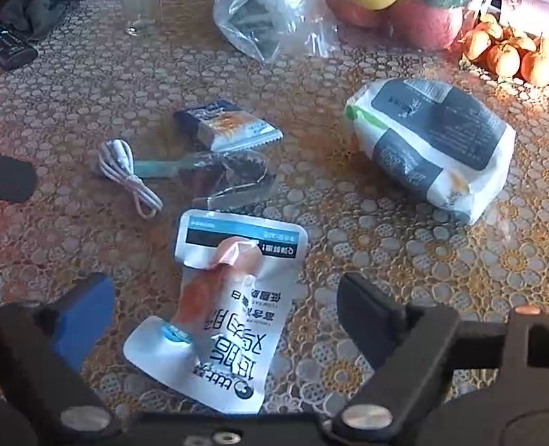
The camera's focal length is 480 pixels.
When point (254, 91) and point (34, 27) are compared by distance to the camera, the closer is point (254, 91).
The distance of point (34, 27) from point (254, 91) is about 332 mm.
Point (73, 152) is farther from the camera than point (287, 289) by 101 mm.
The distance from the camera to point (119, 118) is 387 mm.
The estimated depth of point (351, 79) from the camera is 427 mm.
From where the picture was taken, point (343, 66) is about 446 mm away.
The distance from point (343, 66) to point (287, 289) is 275 mm.
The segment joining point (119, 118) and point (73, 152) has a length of 55 mm.
